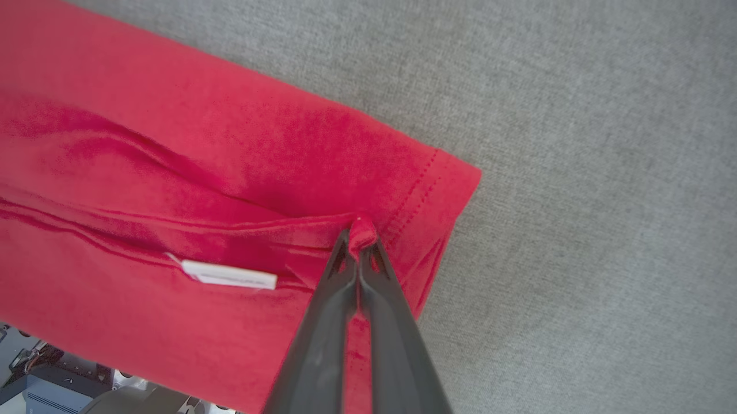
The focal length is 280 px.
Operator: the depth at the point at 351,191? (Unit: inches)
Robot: About 3.8 inches
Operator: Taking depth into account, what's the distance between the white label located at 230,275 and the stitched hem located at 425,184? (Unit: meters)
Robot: About 0.079 meters
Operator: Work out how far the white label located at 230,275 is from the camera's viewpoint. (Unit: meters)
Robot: About 0.106 meters
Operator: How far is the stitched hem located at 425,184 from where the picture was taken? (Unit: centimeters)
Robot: About 9.5 centimeters
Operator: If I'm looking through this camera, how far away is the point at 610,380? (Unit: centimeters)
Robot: About 12.3 centimeters
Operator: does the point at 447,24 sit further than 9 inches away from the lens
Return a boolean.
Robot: False
